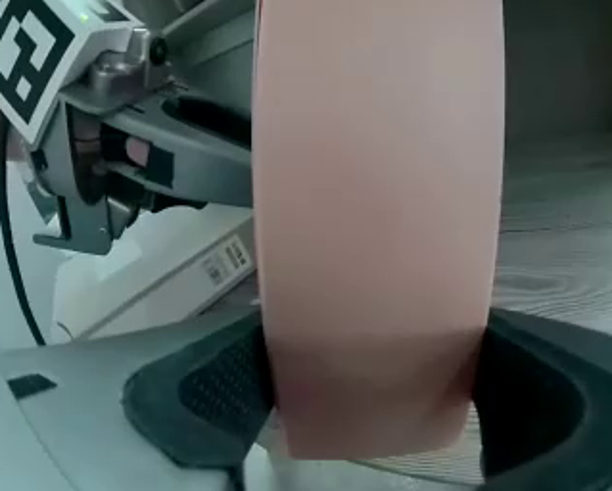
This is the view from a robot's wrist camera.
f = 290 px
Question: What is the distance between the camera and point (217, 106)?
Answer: approx. 19.3 cm

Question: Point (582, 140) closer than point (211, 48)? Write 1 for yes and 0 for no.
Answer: 1

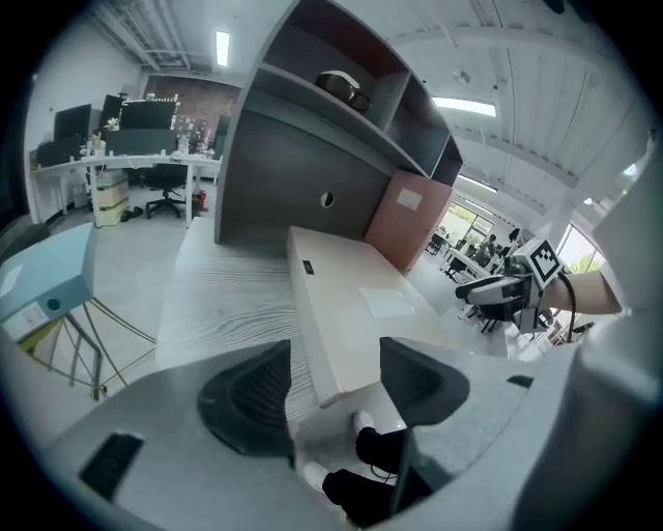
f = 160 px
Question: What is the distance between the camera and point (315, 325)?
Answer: approx. 15.5 cm

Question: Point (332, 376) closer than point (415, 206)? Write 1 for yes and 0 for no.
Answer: 1

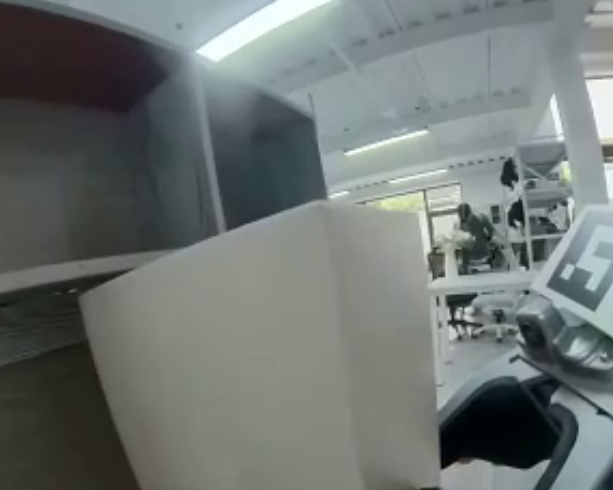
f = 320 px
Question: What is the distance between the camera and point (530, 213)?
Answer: approx. 313.3 cm

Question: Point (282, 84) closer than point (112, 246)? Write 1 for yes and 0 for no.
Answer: 0

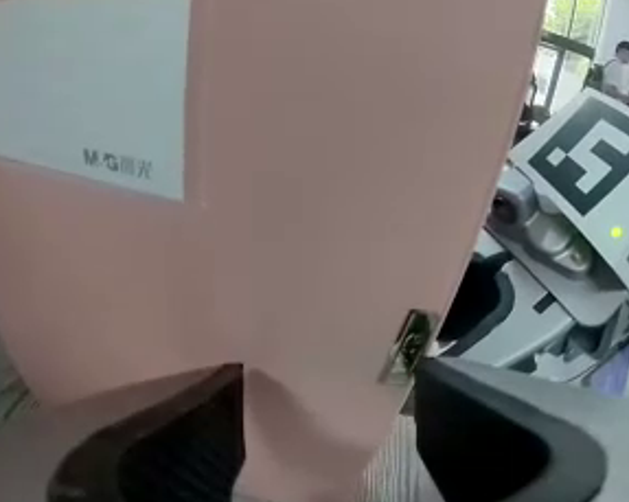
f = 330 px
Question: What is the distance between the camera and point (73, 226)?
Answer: approx. 9.7 cm

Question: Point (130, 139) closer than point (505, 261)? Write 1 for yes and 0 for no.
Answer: 1

